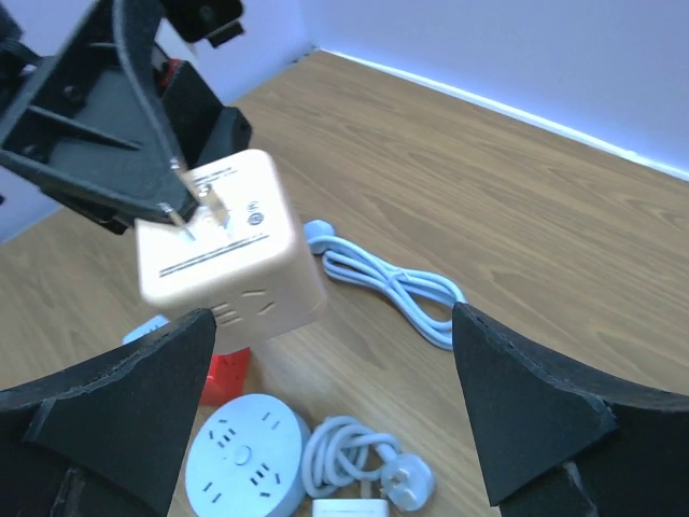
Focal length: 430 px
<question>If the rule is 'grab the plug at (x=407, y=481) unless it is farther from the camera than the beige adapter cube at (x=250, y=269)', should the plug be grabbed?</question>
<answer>No.</answer>
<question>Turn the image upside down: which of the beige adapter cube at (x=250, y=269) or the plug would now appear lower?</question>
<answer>The beige adapter cube.</answer>
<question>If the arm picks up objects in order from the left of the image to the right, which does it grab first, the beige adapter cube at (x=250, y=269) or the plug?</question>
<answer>The beige adapter cube.</answer>
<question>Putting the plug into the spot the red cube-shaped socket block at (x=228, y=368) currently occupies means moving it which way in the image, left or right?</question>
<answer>Left.</answer>
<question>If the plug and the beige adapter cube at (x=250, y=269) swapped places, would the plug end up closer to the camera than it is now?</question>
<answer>Yes.</answer>
